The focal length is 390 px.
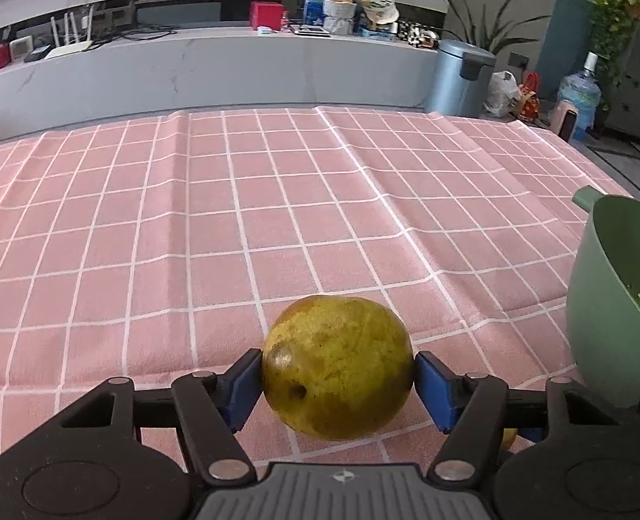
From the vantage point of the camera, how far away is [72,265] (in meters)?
0.222

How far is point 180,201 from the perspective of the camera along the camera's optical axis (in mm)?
282

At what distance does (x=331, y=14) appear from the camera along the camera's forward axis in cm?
144.1

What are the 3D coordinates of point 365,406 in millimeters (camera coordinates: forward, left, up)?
(124, -15, -50)

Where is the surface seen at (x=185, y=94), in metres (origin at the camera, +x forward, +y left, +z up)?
(1.397, 0.556, 0.673)

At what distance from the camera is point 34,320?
0.609 feet

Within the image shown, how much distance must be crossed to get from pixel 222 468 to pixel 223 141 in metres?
0.353

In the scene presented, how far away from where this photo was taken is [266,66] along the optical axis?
55.75 inches

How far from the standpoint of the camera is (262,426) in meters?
0.164

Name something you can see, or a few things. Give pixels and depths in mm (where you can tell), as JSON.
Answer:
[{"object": "grey bin", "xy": [459, 76], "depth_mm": 1305}, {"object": "white marble counter", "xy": [218, 66], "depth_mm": 1360}, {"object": "water bottle", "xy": [579, 100]}, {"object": "large yellow-green pear", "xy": [336, 366], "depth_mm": 125}]

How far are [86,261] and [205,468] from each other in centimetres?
21.9

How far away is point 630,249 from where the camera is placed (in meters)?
0.238

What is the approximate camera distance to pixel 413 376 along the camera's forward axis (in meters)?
0.137

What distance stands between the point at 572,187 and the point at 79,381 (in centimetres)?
52.9

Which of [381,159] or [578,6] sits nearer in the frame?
[381,159]

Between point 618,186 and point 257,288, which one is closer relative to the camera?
point 257,288

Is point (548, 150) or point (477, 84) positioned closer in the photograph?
point (548, 150)

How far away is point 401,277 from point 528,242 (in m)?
0.137
